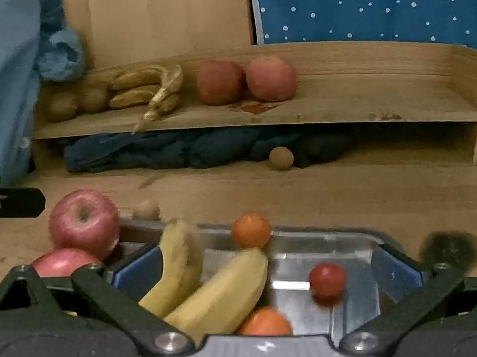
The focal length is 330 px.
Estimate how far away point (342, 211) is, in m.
0.302
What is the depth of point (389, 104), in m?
0.371
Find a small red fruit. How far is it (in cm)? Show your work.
Position in the image: (327, 280)
Edges: (308, 282), (346, 282)
Apparent size = 346 − 308 = 38 px
Actual size ≈ 2.5 cm
Distance from the camera = focal length × actual size ÷ apparent size = 330 × 2.5 ÷ 38 = 21.7 cm
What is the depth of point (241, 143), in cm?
40.0
